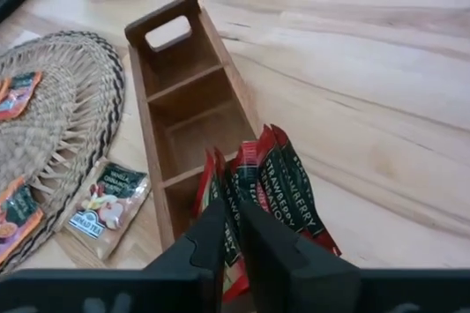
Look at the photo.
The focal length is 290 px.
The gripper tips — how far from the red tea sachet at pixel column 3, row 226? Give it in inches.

9in.

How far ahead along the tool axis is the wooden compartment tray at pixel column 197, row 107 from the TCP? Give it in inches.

5in.

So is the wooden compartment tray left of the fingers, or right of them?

Left.

